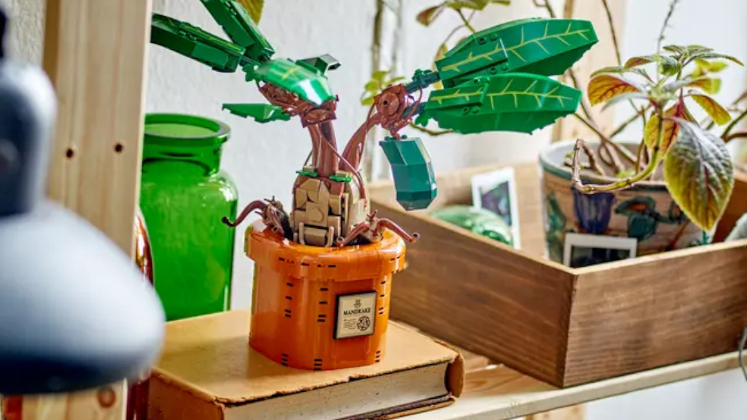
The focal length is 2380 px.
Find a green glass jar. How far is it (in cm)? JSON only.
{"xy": [187, 212], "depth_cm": 133.0}
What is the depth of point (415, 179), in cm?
125.8
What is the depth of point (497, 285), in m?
1.387
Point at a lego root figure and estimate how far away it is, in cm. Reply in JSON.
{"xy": [418, 100], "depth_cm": 129.0}
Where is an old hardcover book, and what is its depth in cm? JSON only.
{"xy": [280, 395], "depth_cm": 127.0}
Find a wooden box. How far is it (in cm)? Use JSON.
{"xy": [587, 298], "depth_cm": 135.9}
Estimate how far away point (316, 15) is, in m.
1.556
